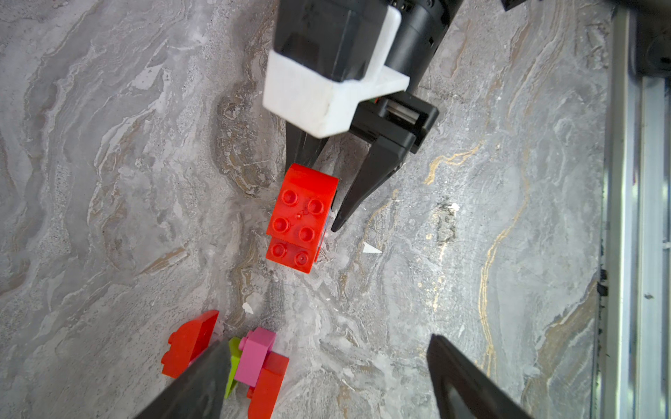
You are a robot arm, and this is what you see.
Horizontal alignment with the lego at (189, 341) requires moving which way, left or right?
Easy: left.

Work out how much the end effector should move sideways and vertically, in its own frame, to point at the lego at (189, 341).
It's 11.7 cm left and 9.0 cm down.

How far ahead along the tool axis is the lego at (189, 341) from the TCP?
Looks like 6.9 cm.

